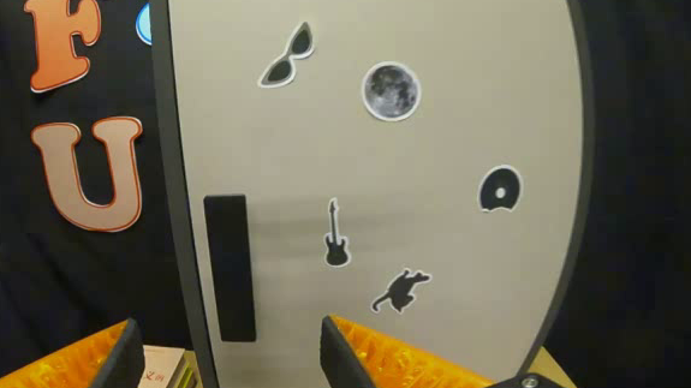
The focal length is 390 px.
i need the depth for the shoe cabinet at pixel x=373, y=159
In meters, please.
Seen from the camera, the shoe cabinet at pixel x=373, y=159 lies at a depth of 0.305 m.
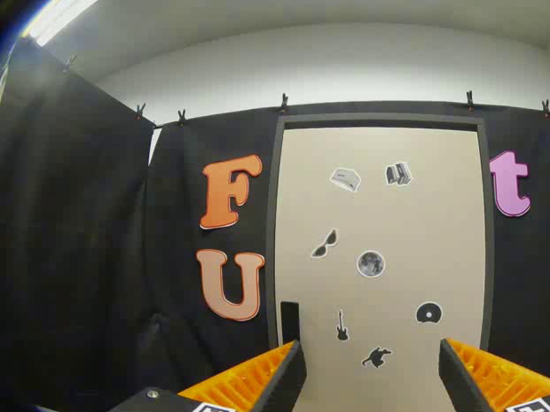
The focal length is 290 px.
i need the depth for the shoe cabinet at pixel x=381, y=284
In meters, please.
Seen from the camera, the shoe cabinet at pixel x=381, y=284 lies at a depth of 0.392 m.
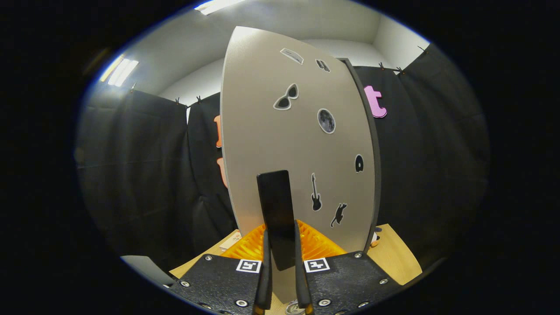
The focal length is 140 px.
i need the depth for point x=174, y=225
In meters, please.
Seen from the camera, point x=174, y=225 lies at a depth of 0.697 m.
